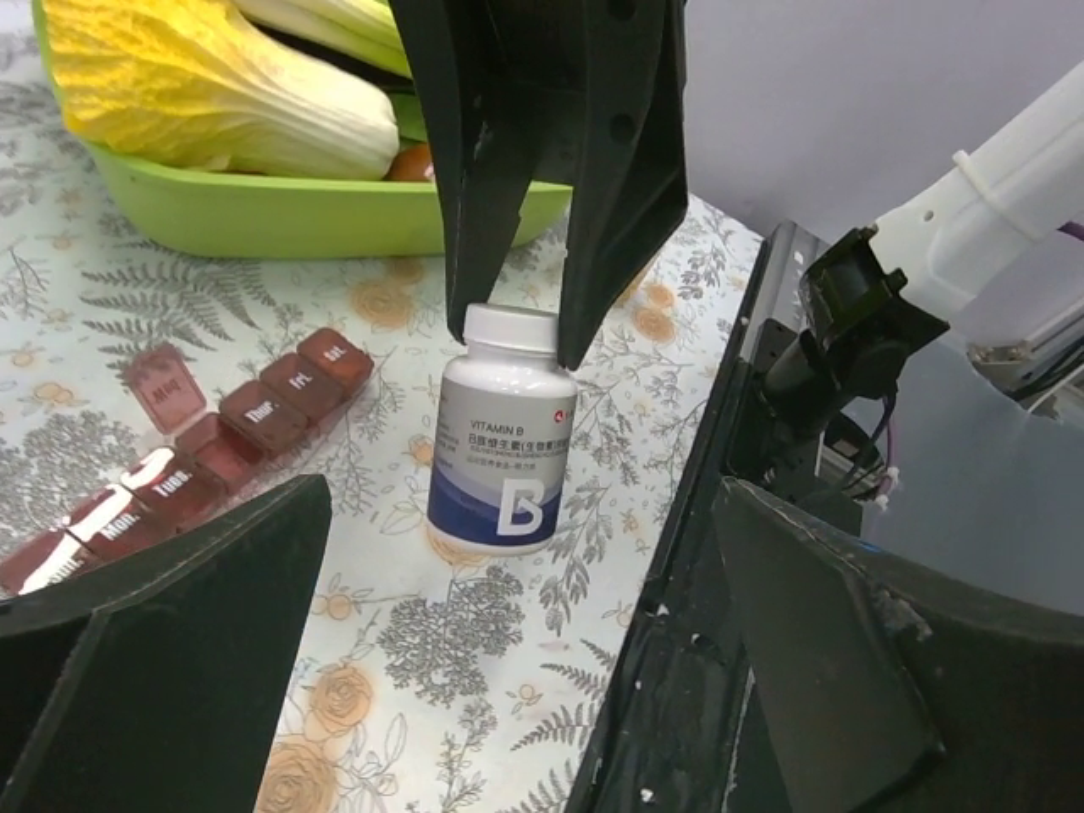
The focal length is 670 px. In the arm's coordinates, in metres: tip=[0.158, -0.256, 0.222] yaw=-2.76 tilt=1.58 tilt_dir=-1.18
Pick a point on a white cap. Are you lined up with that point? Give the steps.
White cap: at (514, 329)
Where the gripper would land if lowered straight down: (364, 727)
Offset right in the picture ≈ 0.006 m
Offset up in the picture ≈ 0.084 m
Picture right, in the arm's axes = (cos(yaw), sin(yaw)) = (cos(-2.76), sin(-2.76)) = (-0.928, -0.372)
Picture up, in the arm's axes = (-sin(yaw), cos(yaw)) = (0.372, -0.928)
Move = offset right × picture right + offset up × picture up = 0.006 × (-0.928, -0.372) + 0.084 × (0.372, -0.928) = (0.026, -0.080) m
Target = tip + move = (0.158, -0.256) + (0.026, -0.080) = (0.184, -0.336) m
Distance to move = √(0.026² + (-0.080)²) = 0.084 m
Lined up (within 0.02 m)? 0.084 ≥ 0.02, so no
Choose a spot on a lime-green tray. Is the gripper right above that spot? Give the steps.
Lime-green tray: at (197, 212)
Where the gripper would land if lowered straight down: (364, 727)
Offset right in the picture ≈ -0.145 m
Offset up in the picture ≈ 0.239 m
Picture right, in the arm's axes = (cos(yaw), sin(yaw)) = (cos(-2.76), sin(-2.76)) = (-0.928, -0.372)
Picture up, in the arm's axes = (-sin(yaw), cos(yaw)) = (0.372, -0.928)
Move = offset right × picture right + offset up × picture up = -0.145 × (-0.928, -0.372) + 0.239 × (0.372, -0.928) = (0.223, -0.168) m
Target = tip + move = (0.158, -0.256) + (0.223, -0.168) = (0.381, -0.424) m
Distance to move = √(0.223² + (-0.168)²) = 0.279 m
Lined up (within 0.02 m)? 0.279 ≥ 0.02, so no
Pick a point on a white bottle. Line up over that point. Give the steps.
White bottle: at (505, 393)
Where the gripper would land if lowered straight down: (364, 727)
Offset right in the picture ≈ 0.007 m
Offset up in the picture ≈ 0.065 m
Picture right, in the arm's axes = (cos(yaw), sin(yaw)) = (cos(-2.76), sin(-2.76)) = (-0.928, -0.372)
Picture up, in the arm's axes = (-sin(yaw), cos(yaw)) = (0.372, -0.928)
Move = offset right × picture right + offset up × picture up = 0.007 × (-0.928, -0.372) + 0.065 × (0.372, -0.928) = (0.018, -0.063) m
Target = tip + move = (0.158, -0.256) + (0.018, -0.063) = (0.176, -0.319) m
Distance to move = √(0.018² + (-0.063)²) = 0.066 m
Lined up before moving (within 0.02 m)? 0.066 ≥ 0.02, so no
